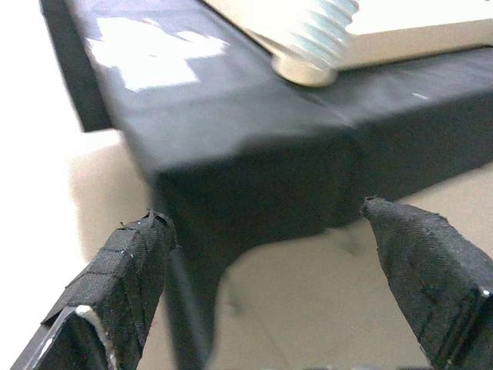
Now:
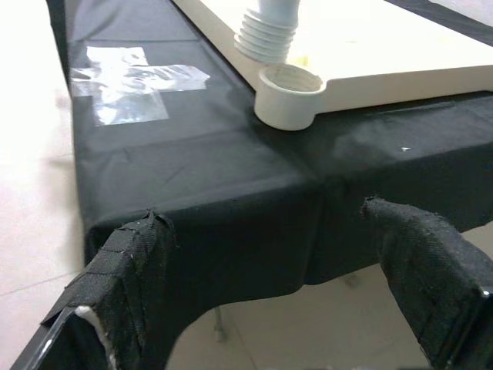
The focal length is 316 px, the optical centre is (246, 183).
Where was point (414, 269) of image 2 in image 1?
on the gripper
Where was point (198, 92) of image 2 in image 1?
[220, 58]
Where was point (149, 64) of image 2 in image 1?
[164, 33]
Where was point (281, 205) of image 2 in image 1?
[317, 149]
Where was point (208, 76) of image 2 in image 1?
[225, 43]
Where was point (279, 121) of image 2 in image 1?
[302, 76]
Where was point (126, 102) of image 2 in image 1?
[152, 68]
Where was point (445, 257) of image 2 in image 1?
on the gripper
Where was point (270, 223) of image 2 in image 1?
[307, 167]
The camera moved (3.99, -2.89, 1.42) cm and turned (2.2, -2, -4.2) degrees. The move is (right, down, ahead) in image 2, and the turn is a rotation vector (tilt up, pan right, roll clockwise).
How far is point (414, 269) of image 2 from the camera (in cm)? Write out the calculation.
Same point in image 1: it moves with the camera, so can't triangulate
Depth by eye ~ 7.8 cm
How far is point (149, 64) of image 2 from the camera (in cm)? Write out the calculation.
Same point in image 1: (164, 33)
Lens distortion: small
With the camera's turn undone = (164, 33) rotated by (-2.2, 2, 4.2) degrees = (187, 44)
Disparity in x = 187 - 149 = 38 px
Pixels from centre = 187 - 246 = -59 px
Depth = (focal length * move right - pixels from centre * move ahead) / disparity = (316 * 3.99 - (-59) * 1.42) / 38 = (1260.84 - (-83.78)) / 38 = 1344.62 / 38 = 35.4 cm
